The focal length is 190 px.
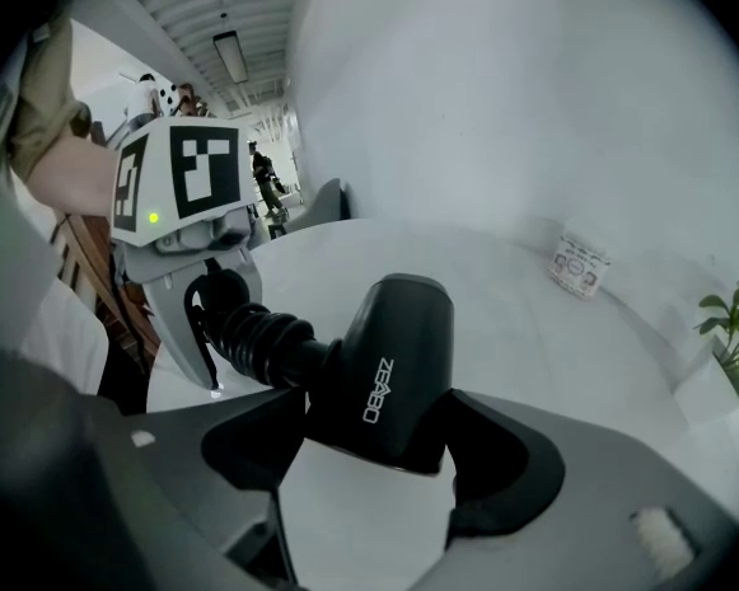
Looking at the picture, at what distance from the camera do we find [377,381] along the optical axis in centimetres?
9.4

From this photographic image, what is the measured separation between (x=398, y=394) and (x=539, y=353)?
5.96 inches

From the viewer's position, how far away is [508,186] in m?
0.259

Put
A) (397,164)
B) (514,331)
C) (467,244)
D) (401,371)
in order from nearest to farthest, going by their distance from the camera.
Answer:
(401,371) < (514,331) < (467,244) < (397,164)

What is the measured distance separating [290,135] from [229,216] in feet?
9.858

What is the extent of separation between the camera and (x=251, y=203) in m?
0.124

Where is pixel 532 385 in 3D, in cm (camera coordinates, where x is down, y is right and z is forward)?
(7.6, 13.6, 12.1)

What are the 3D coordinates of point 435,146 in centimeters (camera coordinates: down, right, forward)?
(-34.5, 15.0, 36.3)

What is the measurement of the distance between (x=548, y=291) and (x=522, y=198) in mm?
170

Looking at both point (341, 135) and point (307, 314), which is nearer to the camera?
point (307, 314)

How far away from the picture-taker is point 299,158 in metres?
1.970

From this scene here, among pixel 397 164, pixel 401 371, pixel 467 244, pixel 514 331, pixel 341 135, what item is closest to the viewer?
pixel 401 371

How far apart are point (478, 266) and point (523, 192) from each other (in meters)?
0.161

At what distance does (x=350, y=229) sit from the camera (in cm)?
39.5

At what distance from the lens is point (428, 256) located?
0.282 metres

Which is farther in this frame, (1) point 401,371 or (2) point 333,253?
(2) point 333,253

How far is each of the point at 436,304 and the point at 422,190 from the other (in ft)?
1.540

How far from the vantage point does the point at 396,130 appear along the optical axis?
1.490 feet

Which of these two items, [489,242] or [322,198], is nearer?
[489,242]

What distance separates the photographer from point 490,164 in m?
0.270

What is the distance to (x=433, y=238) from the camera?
0.323 meters

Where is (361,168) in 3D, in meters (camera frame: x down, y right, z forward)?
(-0.553, -0.036, 0.745)

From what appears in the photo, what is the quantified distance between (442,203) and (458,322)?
1.189 ft
